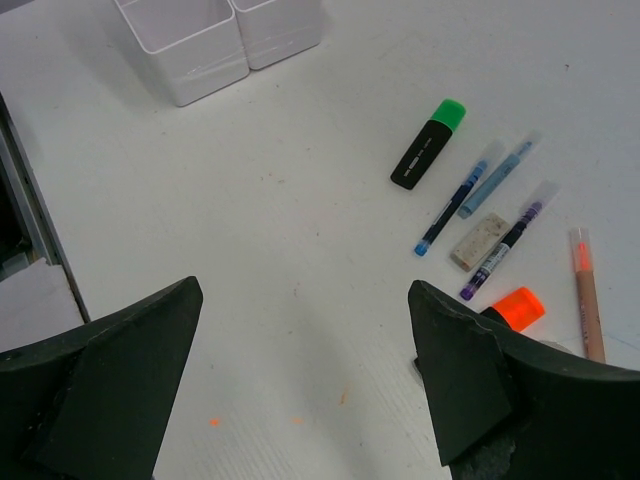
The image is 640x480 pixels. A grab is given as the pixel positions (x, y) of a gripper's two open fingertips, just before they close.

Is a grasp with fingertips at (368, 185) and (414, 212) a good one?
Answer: No

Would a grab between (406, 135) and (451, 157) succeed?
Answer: Yes

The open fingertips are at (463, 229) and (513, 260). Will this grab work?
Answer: Yes

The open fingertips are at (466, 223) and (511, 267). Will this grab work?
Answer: Yes

